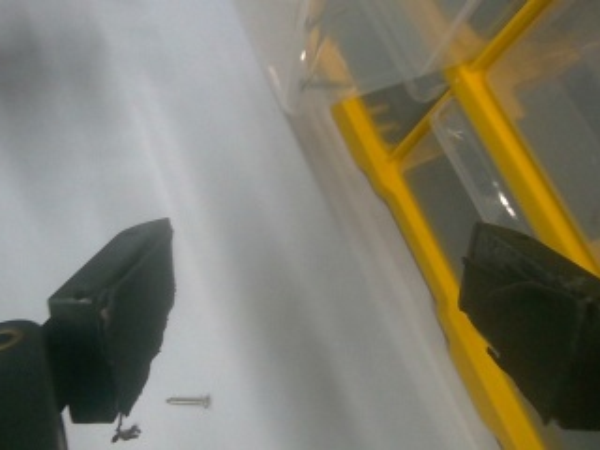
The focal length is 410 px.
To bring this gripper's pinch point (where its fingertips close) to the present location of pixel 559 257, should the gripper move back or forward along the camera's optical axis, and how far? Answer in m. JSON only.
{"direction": "back", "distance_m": 0.034}

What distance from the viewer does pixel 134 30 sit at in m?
0.30

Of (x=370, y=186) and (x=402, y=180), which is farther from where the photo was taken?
(x=370, y=186)

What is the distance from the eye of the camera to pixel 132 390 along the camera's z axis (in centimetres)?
7.2

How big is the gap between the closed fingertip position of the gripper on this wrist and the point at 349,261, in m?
0.17

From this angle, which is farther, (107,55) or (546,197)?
(107,55)

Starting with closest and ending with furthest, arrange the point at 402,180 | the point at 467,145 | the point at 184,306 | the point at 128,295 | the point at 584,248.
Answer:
the point at 128,295 → the point at 584,248 → the point at 467,145 → the point at 184,306 → the point at 402,180

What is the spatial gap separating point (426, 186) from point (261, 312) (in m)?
0.13

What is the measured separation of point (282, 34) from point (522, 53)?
0.21 metres

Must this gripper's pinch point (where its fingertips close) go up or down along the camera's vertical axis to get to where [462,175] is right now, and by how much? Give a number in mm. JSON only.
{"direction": "up", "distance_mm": 31}

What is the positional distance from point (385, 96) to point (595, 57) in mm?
129

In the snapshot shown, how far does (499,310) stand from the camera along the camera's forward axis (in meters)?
0.09

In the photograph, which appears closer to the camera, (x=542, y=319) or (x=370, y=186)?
(x=542, y=319)

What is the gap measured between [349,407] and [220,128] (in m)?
0.21

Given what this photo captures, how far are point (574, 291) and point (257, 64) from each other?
0.959 ft

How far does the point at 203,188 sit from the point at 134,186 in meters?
0.05

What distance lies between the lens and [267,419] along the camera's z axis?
0.796 ft

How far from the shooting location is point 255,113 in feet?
0.99

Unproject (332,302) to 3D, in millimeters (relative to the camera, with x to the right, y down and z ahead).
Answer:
(21, 51, 271)

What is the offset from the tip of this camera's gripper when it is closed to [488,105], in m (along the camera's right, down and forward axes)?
(0.083, -0.060, 0.076)

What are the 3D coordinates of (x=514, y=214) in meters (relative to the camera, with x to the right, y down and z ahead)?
(0.098, -0.005, 0.192)

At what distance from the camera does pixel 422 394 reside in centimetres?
26.4

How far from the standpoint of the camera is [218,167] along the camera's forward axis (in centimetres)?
28.4

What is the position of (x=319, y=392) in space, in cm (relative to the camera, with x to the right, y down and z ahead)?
(1.2, 10.4, 25.3)

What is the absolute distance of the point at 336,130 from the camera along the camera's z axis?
310 millimetres

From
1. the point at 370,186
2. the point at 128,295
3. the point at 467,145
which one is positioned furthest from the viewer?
the point at 370,186

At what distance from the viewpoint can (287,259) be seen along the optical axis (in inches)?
10.78
